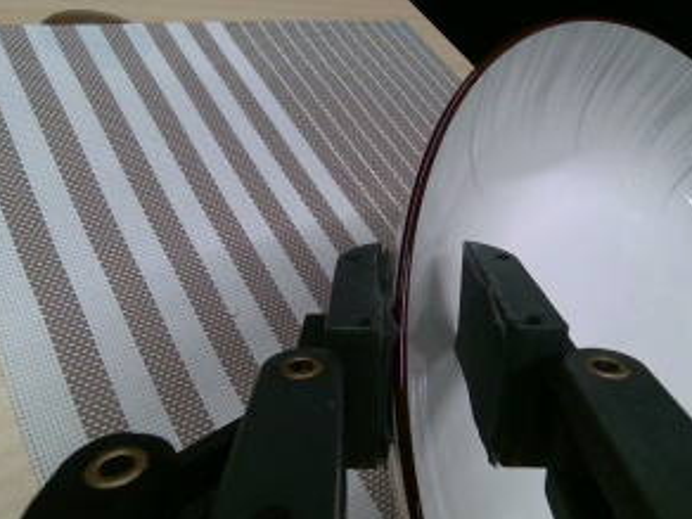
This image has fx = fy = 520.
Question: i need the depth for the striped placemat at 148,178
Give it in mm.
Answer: around 224 millimetres

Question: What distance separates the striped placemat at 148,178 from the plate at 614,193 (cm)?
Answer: around 18.3 centimetres

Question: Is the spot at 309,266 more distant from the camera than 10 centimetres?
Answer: yes

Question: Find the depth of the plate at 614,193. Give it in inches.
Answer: around 6.5 inches

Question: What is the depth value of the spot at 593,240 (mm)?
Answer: around 162 millimetres

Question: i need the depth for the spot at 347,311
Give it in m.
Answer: around 0.082 metres

